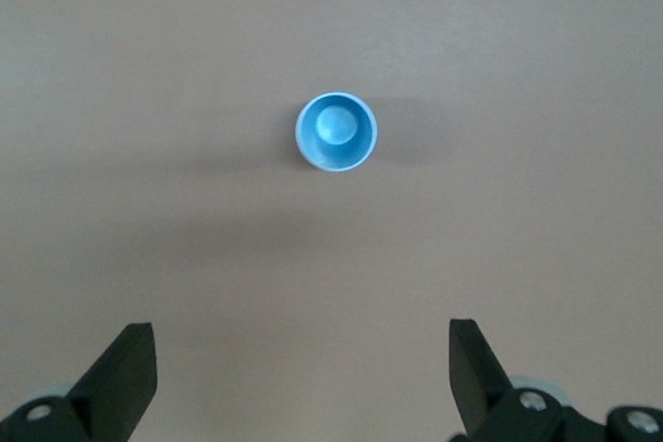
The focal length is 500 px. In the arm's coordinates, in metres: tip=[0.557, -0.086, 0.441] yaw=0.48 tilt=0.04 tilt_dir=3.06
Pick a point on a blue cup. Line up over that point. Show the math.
Blue cup: pixel (336, 126)
Where the gripper would land: (333, 170)
Error right in the picture ~ 0.003 m
Error up in the picture ~ 0.043 m
Picture right, in the arm's axes = (cos(yaw), sin(yaw)) = (cos(0.48), sin(0.48)) = (0.887, 0.462)
Picture up, in the arm's axes = (-sin(yaw), cos(yaw)) = (-0.462, 0.887)
Move = error right * picture right + error up * picture up = 0.003 * (0.887, 0.462) + 0.043 * (-0.462, 0.887) = (-0.017, 0.040) m
Goal = tip + move = (0.557, -0.086) + (-0.017, 0.040) = (0.540, -0.046) m
Length of the move = sqrt((-0.017)**2 + 0.040**2) = 0.043 m
Lined up before moving (within 0.02 m)? 0.043 >= 0.02, so no
